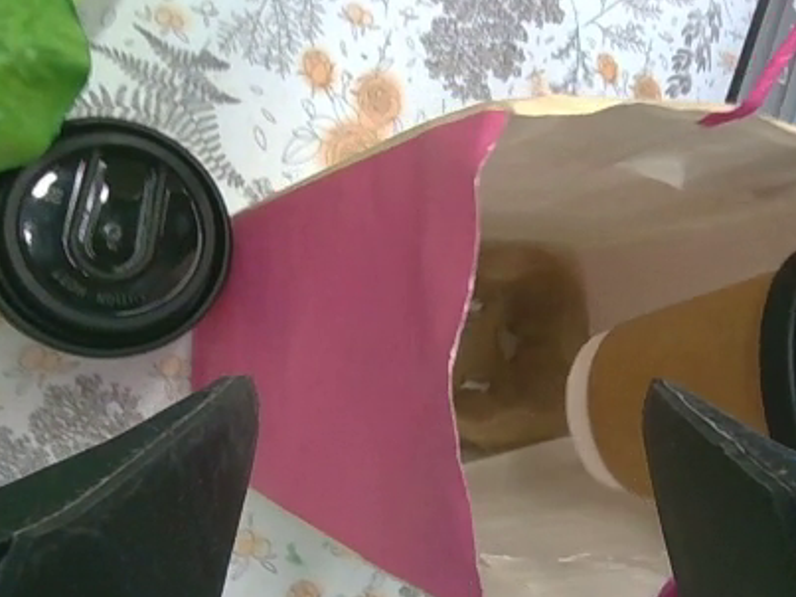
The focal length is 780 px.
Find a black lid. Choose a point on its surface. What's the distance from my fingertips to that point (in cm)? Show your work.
Where the fingertips would meet: at (449, 397), depth ≈ 14.9 cm
Black lid: at (101, 242), depth ≈ 27.4 cm
Ahead = object depth − fingertip depth = 27.4 − 14.9 = 12.5 cm
Right of the fingertips ≈ -12.5 cm
Down from the fingertips ≈ -4.0 cm
Total distance = √(ahead² + right² + down²) = √(12.5² + (-12.5)² + (-4.0)²) = 18.1 cm
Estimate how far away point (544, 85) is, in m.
0.519
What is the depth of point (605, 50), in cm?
55.1
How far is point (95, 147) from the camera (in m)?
0.270
